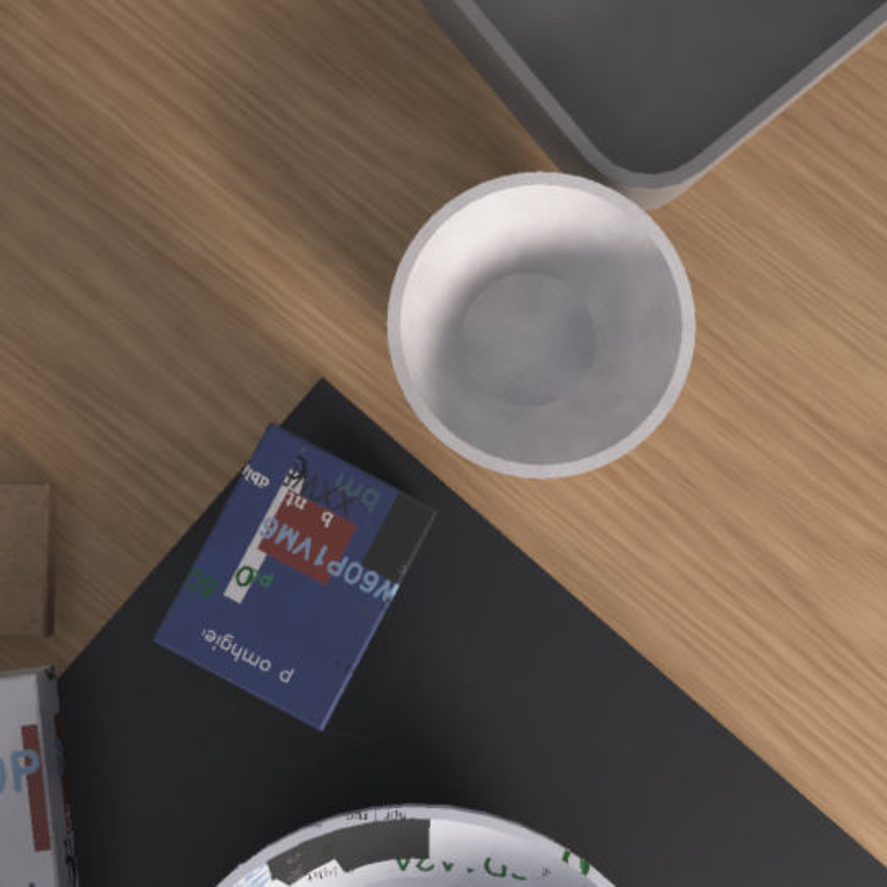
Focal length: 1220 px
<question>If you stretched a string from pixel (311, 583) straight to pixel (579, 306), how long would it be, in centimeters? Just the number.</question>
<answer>15</answer>
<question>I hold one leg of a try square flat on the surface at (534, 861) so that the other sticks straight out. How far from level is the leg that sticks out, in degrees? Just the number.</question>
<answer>32</answer>
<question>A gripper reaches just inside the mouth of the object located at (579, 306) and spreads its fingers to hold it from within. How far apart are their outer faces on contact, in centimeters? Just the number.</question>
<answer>8</answer>
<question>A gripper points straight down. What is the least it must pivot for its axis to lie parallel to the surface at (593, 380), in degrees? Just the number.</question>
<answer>34</answer>
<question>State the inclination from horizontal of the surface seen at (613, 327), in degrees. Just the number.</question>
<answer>58</answer>
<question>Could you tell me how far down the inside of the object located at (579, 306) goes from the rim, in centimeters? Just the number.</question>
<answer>3</answer>
